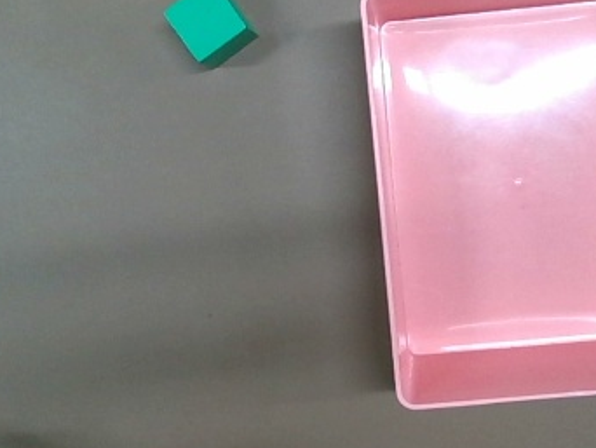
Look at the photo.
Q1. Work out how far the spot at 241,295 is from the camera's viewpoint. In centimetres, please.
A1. I'd say 63.1 cm.

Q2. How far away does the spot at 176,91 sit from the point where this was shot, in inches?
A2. The spot at 176,91 sits about 24.1 in away.

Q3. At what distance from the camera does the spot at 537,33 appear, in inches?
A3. 21.9 in.

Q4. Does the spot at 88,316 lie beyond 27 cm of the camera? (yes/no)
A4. Yes

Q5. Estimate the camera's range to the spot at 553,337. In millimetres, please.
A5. Looks like 592 mm.

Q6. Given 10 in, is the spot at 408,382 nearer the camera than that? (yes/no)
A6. No

